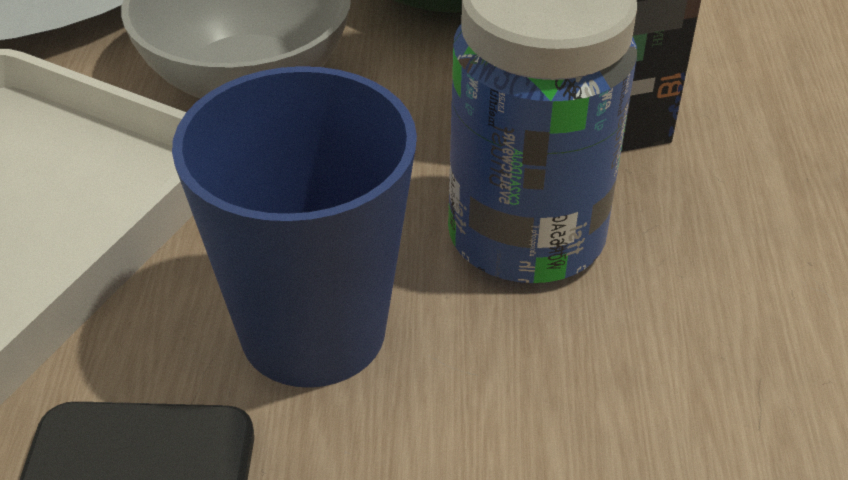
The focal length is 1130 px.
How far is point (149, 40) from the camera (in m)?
0.494
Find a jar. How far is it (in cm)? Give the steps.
Position in the image: (537, 132)
Opposite edges: (451, 137), (622, 142)
Apparent size = √((622 − 451)² + (142 − 137)²) = 171 px
Actual size ≈ 5.8 cm
Distance from the camera = focal length × actual size ÷ apparent size = 1130 × 5.8 ÷ 171 = 38.3 cm
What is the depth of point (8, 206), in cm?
44.3
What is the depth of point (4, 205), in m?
0.443
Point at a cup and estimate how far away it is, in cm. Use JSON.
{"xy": [308, 262], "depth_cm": 32.9}
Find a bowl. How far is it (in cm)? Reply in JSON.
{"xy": [231, 37], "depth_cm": 52.5}
